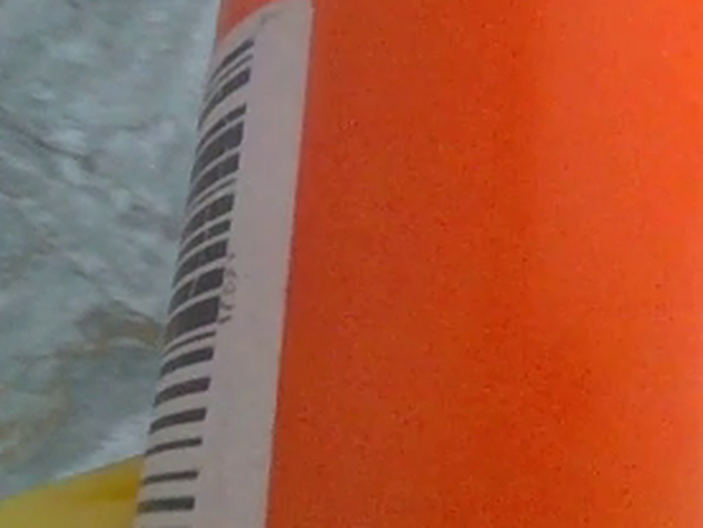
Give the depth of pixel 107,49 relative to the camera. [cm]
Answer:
45.2 centimeters
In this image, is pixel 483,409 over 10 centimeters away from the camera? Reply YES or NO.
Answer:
NO
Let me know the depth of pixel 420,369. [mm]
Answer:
53 millimeters
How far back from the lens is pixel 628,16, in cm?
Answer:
5.6 centimeters
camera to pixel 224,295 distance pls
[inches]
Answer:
2.4 inches
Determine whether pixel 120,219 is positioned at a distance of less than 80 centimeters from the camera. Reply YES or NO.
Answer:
YES
